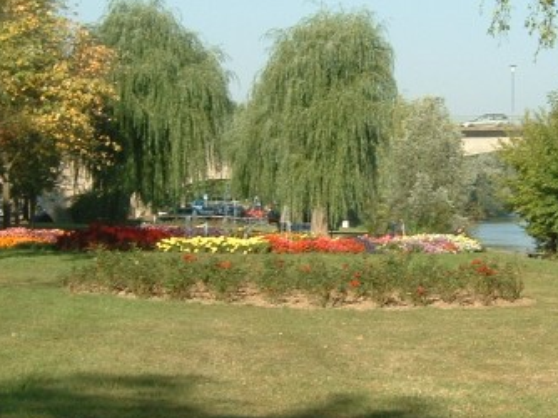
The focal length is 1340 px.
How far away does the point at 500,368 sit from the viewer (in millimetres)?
14552

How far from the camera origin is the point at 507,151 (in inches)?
1901

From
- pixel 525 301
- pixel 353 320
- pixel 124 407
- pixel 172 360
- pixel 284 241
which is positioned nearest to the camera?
pixel 124 407

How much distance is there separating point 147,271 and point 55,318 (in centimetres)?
444

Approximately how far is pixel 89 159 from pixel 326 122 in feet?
27.6

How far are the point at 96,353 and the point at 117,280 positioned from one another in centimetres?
796

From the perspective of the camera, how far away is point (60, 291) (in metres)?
22.2

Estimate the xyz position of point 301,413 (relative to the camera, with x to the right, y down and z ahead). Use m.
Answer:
(0.19, 1.69, 11.06)

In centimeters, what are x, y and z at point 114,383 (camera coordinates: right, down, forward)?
(-151, 160, 1229)

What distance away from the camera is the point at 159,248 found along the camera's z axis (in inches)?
1232

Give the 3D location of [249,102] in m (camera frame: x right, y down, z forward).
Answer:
(-0.98, -3.55, 44.67)

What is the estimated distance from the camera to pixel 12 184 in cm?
4871

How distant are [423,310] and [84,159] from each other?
83.0 feet

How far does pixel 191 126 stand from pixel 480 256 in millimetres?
15920

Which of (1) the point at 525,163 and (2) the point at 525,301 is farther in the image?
(1) the point at 525,163

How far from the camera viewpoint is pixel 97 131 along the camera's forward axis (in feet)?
147

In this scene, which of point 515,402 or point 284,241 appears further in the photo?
point 284,241

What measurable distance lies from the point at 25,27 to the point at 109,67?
6.38 m

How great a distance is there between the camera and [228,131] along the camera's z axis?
154 ft

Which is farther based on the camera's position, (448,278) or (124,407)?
(448,278)

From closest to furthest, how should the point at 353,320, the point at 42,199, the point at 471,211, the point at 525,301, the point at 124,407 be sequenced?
the point at 124,407, the point at 353,320, the point at 525,301, the point at 471,211, the point at 42,199

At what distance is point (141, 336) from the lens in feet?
52.8

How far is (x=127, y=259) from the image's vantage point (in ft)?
74.8
